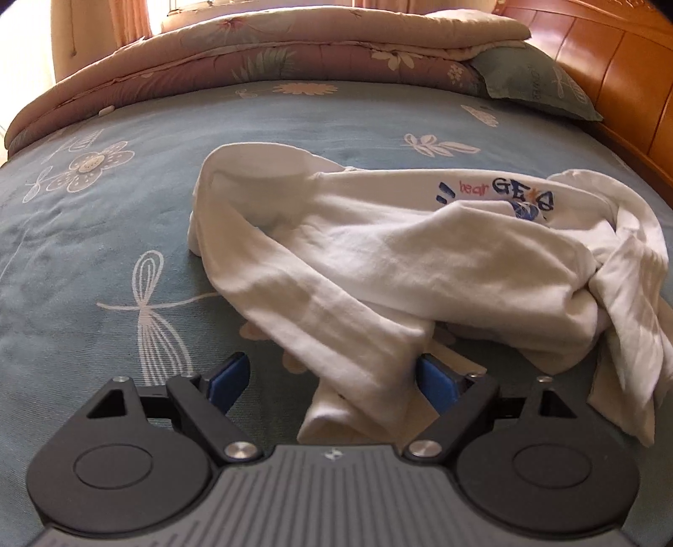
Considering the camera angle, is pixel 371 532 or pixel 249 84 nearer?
pixel 371 532

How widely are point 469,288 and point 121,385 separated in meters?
0.157

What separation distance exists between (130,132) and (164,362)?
0.611 metres

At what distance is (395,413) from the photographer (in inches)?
5.27

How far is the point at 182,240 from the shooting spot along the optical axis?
26.0cm

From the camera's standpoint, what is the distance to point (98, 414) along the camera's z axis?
0.069m

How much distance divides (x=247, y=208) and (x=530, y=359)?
210 millimetres

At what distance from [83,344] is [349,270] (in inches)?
8.66

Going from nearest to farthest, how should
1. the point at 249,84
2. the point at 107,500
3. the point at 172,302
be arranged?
1. the point at 107,500
2. the point at 172,302
3. the point at 249,84

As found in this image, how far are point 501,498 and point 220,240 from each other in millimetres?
185

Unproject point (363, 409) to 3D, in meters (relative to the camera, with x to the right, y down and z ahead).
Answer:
(0.013, 0.055, 0.130)

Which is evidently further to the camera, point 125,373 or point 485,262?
point 125,373

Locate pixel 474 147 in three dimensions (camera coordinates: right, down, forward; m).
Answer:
(0.189, -0.183, 0.362)

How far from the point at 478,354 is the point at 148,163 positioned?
482mm

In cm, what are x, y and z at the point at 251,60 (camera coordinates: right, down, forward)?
(-21.5, -58.7, 65.1)

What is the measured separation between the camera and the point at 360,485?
5.1 cm

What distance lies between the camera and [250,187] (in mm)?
203

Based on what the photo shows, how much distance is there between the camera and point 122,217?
298mm

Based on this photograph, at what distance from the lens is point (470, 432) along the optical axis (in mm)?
68

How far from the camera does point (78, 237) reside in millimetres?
286

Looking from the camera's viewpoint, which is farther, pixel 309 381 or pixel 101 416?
pixel 309 381

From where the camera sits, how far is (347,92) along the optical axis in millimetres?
537

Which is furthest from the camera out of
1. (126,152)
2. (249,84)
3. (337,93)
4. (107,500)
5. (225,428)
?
(249,84)
